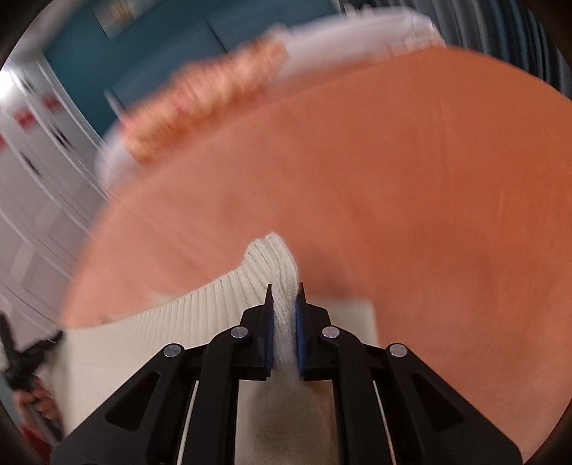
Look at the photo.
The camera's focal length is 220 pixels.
### From where this photo was taken, how far away is point column 346, row 234 in millimetres?
179

### Pick the farther one: point column 351, row 299 or point column 357, row 49.
point column 357, row 49

### How far away does point column 201, row 363 sit from the point where this was shot in millimetres?
68

### Let me check the distance from point column 258, row 72 to point column 357, row 49. I need it in millimetres.
356

### What's the depth to point column 258, row 72 in millimetres?
574

### Depth check: which is nearer the camera, point column 162, row 63 or point column 185, row 130?
point column 185, row 130

### distance from point column 201, row 363 to point column 162, row 63 in millimetres?
1876

### What's the as-the-crow-flies distance from point column 351, row 299 to point column 346, row 234 in millimetres?
57

